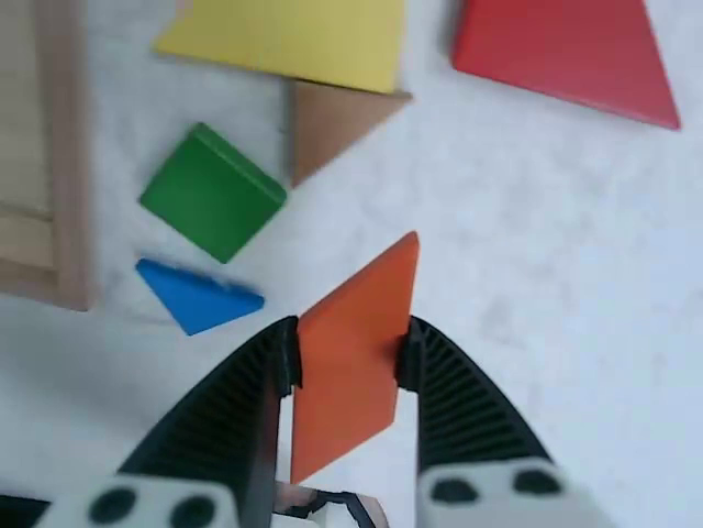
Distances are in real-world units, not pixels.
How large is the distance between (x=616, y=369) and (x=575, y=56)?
4.96 inches

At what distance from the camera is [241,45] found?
0.141m

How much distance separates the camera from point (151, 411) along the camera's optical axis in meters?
0.233

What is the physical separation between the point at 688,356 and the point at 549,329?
0.055m

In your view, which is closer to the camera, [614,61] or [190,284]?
[614,61]

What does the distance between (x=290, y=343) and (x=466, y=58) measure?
9.0cm

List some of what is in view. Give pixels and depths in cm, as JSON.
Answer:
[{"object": "green square", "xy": [210, 191], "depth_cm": 16.2}, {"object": "small light blue triangle", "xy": [197, 294], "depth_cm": 18.5}, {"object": "red triangle", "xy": [560, 48], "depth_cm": 13.4}, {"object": "orange parallelogram", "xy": [363, 285], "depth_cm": 11.7}, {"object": "large yellow triangle", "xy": [297, 40], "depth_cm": 13.9}, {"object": "brown triangle", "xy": [331, 125], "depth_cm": 15.1}]

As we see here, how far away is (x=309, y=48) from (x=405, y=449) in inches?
7.03

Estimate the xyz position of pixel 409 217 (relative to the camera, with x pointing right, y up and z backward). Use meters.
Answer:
(0.022, 0.014, -0.171)

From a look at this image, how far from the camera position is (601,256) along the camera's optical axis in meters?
0.173

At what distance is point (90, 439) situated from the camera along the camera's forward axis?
0.814ft

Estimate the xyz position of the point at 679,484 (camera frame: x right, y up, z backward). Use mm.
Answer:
(156, -106, -232)

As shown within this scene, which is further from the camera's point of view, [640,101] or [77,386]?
[77,386]

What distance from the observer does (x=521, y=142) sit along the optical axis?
0.155 m

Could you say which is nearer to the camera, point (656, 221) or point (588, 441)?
point (656, 221)

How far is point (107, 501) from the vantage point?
73 mm

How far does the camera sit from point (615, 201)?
0.532 ft

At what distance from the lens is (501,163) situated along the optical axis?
159mm
